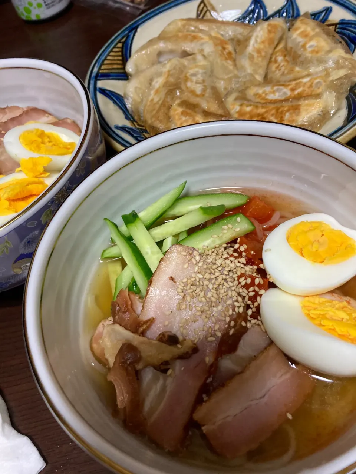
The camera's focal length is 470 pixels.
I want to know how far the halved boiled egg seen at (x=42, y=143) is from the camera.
about 30.7 centimetres
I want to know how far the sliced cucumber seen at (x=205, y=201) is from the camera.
about 26.6 centimetres
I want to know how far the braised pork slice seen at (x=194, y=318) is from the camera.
about 24.0 centimetres
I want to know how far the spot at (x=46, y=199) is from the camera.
about 23.2 centimetres
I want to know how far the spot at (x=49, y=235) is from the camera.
about 21.4 centimetres
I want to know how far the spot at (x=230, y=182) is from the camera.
about 27.5 centimetres
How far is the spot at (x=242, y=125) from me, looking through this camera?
about 23.9 centimetres
